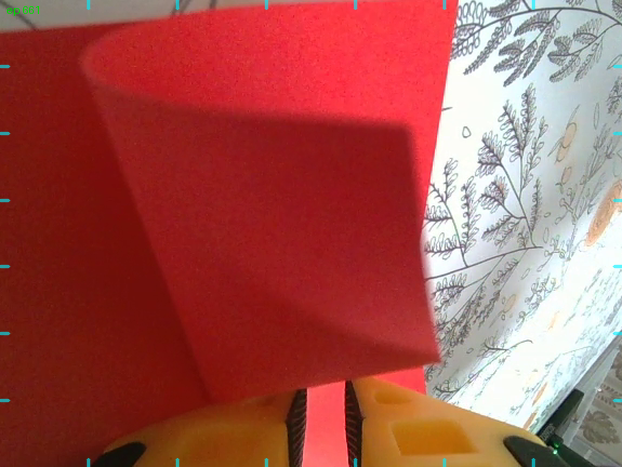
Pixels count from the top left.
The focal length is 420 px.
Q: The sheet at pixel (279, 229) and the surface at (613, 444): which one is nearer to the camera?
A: The sheet at pixel (279, 229).
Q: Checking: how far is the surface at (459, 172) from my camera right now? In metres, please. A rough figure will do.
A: 0.10 meters.
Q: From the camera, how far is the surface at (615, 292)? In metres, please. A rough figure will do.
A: 0.37 meters.
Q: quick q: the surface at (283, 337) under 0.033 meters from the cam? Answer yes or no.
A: No.
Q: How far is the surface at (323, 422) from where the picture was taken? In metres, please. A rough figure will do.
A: 0.11 meters.
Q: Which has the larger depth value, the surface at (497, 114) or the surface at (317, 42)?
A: The surface at (497, 114).
